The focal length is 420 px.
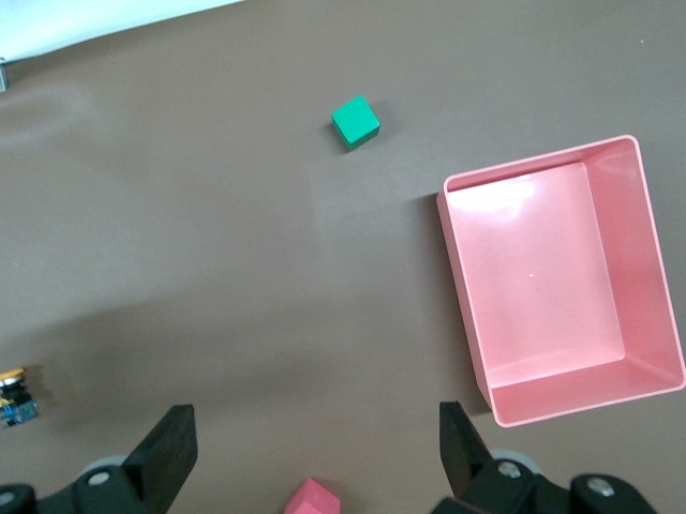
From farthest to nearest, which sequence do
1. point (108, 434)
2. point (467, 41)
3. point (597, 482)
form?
point (108, 434)
point (467, 41)
point (597, 482)

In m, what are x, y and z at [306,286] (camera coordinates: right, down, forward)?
(-0.058, 0.041, 0.614)

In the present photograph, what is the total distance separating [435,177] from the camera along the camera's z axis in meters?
0.60

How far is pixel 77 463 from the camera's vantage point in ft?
2.08

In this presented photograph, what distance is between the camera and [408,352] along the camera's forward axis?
2.016 ft

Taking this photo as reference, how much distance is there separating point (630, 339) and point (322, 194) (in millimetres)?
491

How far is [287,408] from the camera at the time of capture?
24.52 inches

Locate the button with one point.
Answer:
[14, 398]

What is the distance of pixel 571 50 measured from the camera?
0.59m

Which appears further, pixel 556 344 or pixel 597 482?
pixel 556 344

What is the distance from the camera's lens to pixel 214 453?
629 mm

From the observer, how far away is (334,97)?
1.968 ft

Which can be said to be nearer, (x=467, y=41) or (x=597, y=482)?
(x=597, y=482)

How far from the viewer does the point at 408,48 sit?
59.3 cm

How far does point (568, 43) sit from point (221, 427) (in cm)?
76.0

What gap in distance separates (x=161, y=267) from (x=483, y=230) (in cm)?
48.1

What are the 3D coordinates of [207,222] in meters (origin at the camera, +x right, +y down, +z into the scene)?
(-0.205, -0.054, 0.614)

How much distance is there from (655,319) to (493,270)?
21.0 cm
